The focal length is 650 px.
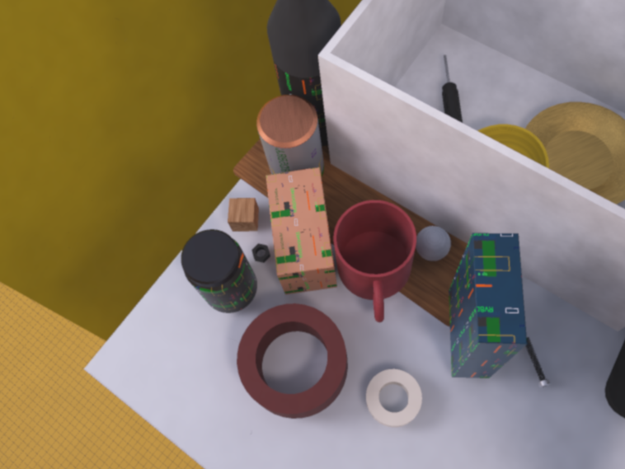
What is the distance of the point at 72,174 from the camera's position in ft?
3.565

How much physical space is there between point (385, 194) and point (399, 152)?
4.84 inches

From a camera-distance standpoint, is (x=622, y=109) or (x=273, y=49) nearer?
(x=273, y=49)

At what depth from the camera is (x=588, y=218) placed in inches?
22.04

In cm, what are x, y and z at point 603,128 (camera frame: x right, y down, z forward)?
(35.2, -12.7, 78.7)

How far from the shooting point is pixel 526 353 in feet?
2.339

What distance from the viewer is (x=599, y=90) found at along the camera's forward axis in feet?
2.615

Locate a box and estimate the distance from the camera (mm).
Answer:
[300,231], 702 mm

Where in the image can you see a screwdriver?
(451, 97)

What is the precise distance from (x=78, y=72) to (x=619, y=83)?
2.428ft

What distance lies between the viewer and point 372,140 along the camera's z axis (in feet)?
2.261

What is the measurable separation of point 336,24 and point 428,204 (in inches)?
8.80

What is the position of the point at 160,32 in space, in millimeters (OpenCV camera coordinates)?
(-251, -333, 1076)

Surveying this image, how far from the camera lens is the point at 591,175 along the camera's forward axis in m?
0.773

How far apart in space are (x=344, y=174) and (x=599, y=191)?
0.300 metres

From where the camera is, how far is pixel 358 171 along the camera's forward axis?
0.782m

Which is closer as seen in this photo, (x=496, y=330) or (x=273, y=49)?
(x=496, y=330)

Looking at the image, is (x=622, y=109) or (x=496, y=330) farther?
(x=622, y=109)

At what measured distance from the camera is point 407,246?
0.738 meters

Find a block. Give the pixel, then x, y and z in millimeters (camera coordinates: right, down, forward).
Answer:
(243, 214), at (-81, -23, 766)
